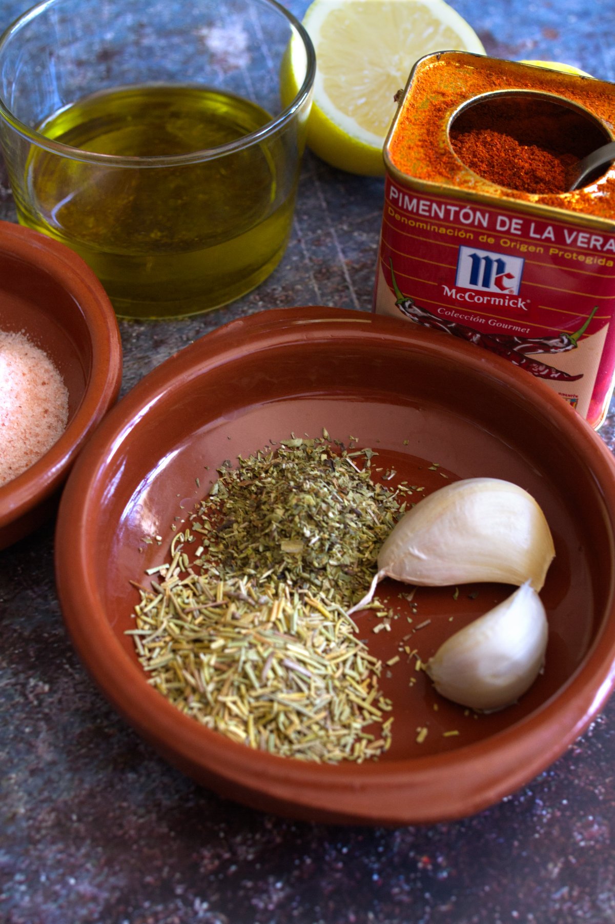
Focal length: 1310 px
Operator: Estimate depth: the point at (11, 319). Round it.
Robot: about 28 cm
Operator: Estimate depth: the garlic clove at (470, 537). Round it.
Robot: about 24 cm
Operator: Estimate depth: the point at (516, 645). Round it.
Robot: about 22 cm
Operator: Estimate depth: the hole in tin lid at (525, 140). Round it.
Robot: about 26 cm
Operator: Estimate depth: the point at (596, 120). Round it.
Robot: about 25 cm
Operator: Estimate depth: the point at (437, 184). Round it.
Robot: about 24 cm
